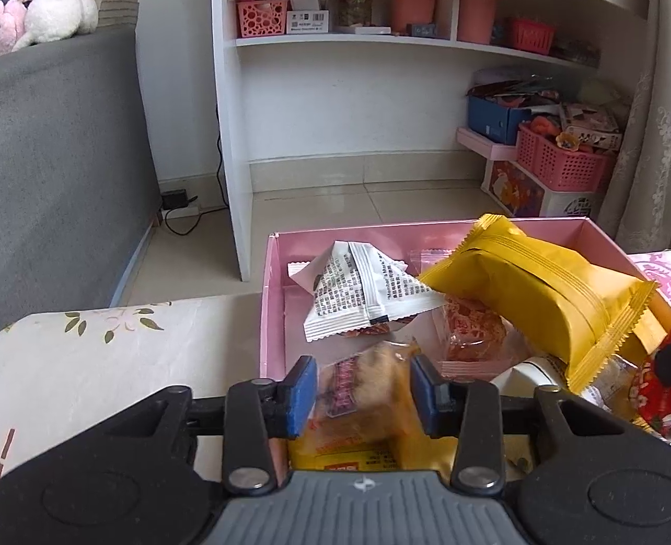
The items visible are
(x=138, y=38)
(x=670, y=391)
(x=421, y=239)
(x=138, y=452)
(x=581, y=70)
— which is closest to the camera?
(x=138, y=452)

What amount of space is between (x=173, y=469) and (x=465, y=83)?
1167 millimetres

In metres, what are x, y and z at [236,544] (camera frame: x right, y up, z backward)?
(-0.015, -0.039, -0.045)

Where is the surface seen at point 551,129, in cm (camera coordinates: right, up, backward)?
(48.8, 33.1, -75.0)

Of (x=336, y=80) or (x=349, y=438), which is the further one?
(x=336, y=80)

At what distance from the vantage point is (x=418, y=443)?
139mm

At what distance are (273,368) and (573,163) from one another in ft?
2.742

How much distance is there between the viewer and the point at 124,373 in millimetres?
211

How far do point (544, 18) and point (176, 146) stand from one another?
3.592 feet

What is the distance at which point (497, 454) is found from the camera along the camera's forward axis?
0.211ft

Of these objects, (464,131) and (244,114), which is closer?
(244,114)

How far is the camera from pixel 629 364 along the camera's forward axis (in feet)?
0.523

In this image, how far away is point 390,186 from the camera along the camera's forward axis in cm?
111.7

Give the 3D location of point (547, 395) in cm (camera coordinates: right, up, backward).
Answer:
(5.4, -3.2, -8.6)

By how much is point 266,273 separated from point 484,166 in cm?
111.2

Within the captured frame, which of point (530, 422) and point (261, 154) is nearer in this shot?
point (530, 422)

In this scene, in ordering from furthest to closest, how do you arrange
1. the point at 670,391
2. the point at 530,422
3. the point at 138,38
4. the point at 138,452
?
the point at 138,38 > the point at 670,391 > the point at 530,422 > the point at 138,452

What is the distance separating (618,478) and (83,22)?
78.2 centimetres

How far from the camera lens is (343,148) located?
1075 millimetres

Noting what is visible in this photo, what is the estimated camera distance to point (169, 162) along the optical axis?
0.937 m

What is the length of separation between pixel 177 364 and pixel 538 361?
19.9cm

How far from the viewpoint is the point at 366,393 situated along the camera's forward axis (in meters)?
0.146

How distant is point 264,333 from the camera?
0.182m
